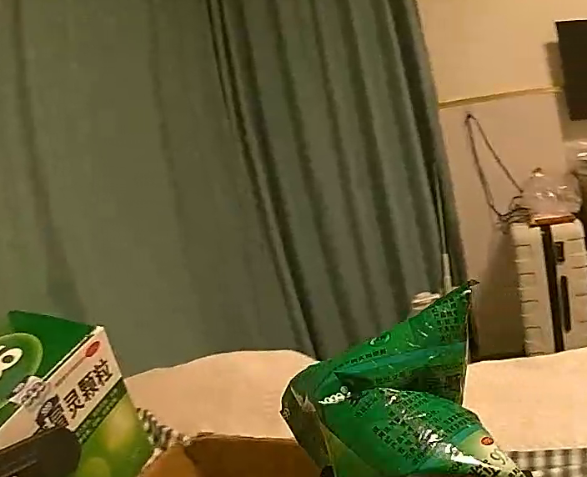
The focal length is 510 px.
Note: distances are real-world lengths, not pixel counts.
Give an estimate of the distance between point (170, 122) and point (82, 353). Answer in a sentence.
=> That's roughly 194 cm.
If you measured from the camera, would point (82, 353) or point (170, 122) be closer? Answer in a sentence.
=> It looks like point (82, 353) is nearer.
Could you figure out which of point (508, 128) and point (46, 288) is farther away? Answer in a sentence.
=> My answer is point (508, 128).
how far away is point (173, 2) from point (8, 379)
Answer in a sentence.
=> My estimate is 229 cm.
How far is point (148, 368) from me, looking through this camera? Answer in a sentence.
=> The depth is 160 cm.
